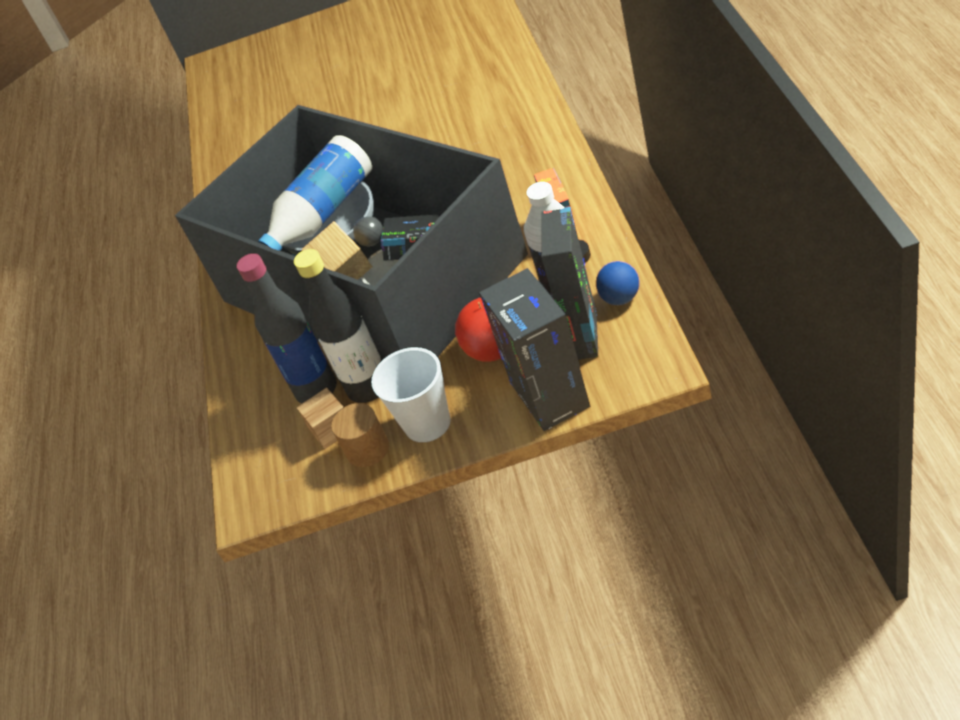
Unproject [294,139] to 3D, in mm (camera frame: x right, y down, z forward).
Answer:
(-275, -326, 1722)

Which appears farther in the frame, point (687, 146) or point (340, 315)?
point (687, 146)

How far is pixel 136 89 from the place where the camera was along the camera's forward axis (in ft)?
11.585

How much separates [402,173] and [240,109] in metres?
0.551

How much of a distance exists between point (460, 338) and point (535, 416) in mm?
147

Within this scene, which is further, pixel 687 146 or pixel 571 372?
pixel 687 146

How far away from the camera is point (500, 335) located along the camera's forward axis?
135.6 cm

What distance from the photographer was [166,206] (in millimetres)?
3067

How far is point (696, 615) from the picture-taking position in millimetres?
1893

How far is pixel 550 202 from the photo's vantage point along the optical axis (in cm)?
142.4

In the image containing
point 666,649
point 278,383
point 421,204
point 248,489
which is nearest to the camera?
point 248,489

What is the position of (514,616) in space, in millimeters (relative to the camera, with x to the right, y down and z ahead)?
(59, 436, 1976)

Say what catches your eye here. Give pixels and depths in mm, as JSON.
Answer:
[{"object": "bottle", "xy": [339, 329], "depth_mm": 1412}]

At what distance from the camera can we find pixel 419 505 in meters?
2.187

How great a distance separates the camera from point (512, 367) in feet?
4.553

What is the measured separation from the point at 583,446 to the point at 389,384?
825mm

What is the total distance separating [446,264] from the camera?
4.870ft

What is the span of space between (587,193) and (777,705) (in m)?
0.822
